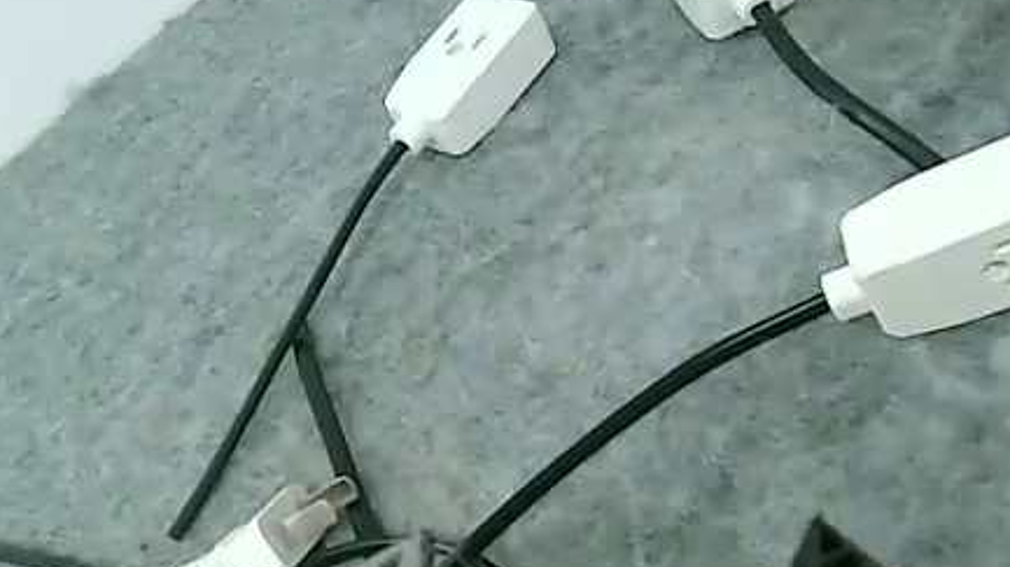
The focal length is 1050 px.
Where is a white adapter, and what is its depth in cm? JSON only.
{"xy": [486, 54], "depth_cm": 30.7}
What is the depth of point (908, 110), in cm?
26.2
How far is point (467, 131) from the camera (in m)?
0.310
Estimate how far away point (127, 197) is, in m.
0.375
